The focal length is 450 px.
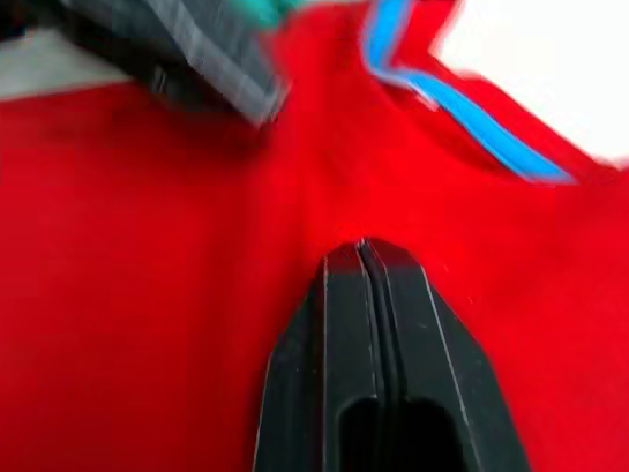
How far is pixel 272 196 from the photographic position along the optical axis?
0.10 metres

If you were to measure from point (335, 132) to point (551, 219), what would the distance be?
5.9 centimetres

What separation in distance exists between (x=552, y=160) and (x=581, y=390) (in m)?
0.07

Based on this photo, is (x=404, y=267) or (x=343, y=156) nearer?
(x=404, y=267)

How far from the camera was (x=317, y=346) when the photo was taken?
6.1 centimetres

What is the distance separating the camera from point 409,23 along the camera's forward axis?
0.471 ft

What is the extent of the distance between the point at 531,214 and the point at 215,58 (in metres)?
0.08

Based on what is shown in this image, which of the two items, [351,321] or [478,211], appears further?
[478,211]

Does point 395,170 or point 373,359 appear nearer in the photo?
point 373,359

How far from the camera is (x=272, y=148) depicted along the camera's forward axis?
11.3 centimetres

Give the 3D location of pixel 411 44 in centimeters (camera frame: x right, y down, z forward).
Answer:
(3.0, -6.0, 14.0)

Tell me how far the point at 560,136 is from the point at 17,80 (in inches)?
6.37

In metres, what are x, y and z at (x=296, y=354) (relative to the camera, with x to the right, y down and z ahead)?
(-0.002, 0.016, 0.062)

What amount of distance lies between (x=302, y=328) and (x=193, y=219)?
0.05 meters

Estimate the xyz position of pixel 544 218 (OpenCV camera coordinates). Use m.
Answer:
(0.058, -0.004, 0.110)

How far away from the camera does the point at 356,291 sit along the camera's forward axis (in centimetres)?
6.7

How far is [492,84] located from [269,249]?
9.4cm

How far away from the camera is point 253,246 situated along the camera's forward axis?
0.09 metres

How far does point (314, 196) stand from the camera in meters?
0.11

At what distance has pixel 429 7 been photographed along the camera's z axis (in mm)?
149

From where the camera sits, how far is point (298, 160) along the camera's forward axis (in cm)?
11.2
